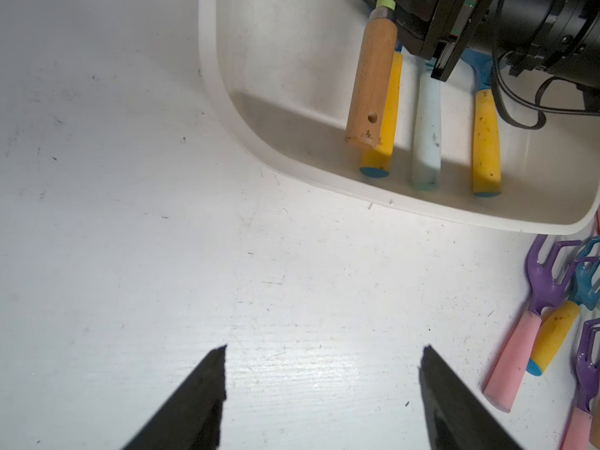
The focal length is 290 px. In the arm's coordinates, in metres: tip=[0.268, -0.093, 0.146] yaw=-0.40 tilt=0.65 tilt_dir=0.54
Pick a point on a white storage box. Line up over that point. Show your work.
White storage box: pixel (220, 93)
Where the gripper would land: (250, 275)
Offset right in the picture ≈ -0.029 m
Offset up in the picture ≈ 0.099 m
Picture right, in the arm's axes = (cos(yaw), sin(yaw)) = (cos(-0.40), sin(-0.40)) = (0.921, -0.389)
Picture up, in the arm's axes = (-sin(yaw), cos(yaw)) = (0.389, 0.921)
Move = offset right × picture right + offset up × picture up = -0.029 × (0.921, -0.389) + 0.099 × (0.389, 0.921) = (0.012, 0.102) m
Goal = tip + move = (0.268, -0.093) + (0.012, 0.102) = (0.280, 0.009) m
Length of the move = √(0.012² + 0.102²) = 0.103 m
Already lined up (within 0.02 m)? 0.103 ≥ 0.02, so no
